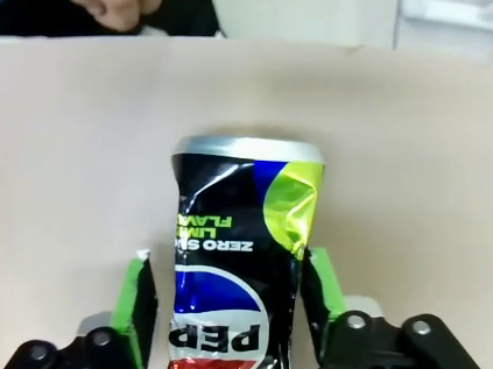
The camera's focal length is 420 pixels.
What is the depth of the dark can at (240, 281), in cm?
12.5
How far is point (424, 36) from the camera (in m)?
0.905
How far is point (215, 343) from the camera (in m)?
0.120
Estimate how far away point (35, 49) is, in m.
0.151
